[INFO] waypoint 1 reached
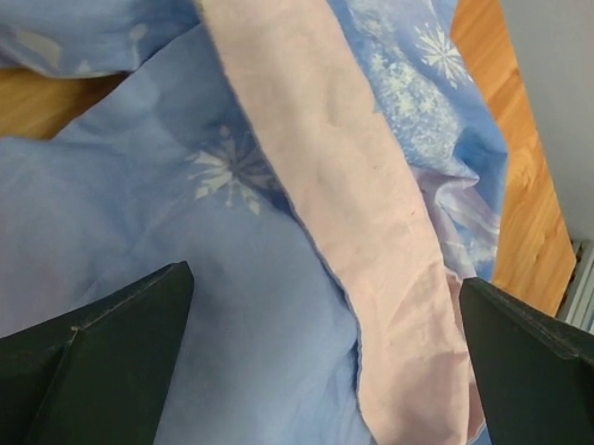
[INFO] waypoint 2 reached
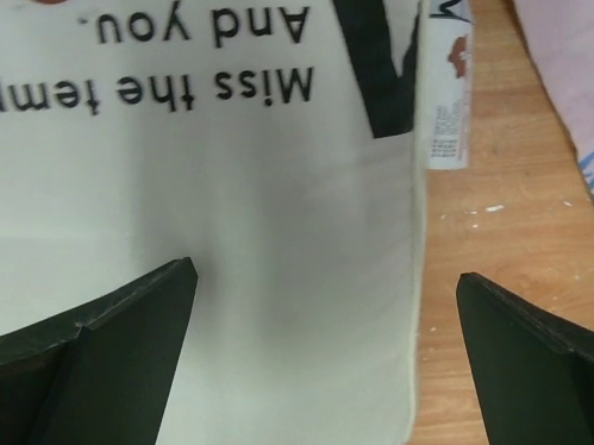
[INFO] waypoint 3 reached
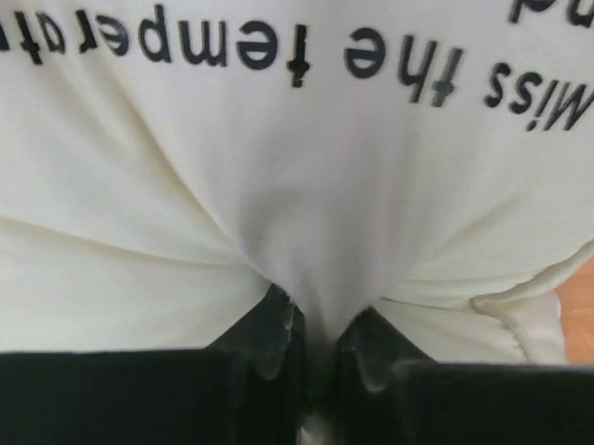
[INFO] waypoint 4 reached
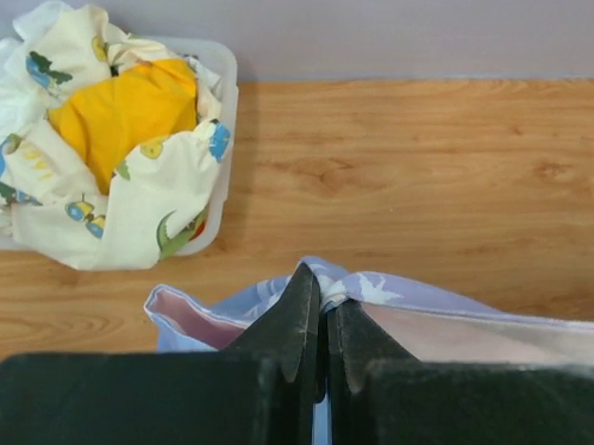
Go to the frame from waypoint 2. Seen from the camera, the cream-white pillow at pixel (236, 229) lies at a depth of 15.2 centimetres.
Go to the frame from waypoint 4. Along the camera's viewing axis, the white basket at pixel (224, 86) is 54.6 centimetres out.
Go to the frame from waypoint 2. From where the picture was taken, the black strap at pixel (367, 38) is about 13.6 centimetres away.
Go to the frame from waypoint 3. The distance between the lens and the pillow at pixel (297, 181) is 11.5 centimetres.
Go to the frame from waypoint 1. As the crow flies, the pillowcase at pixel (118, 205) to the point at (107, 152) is 1.9 centimetres.
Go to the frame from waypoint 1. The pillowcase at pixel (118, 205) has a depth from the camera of 16.2 centimetres.
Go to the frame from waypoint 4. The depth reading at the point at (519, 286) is 57.3 centimetres.
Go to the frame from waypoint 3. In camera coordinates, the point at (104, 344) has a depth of 14.9 centimetres.
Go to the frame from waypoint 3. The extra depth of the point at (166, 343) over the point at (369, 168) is 3.1 centimetres.
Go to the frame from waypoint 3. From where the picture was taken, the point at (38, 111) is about 11.5 centimetres away.
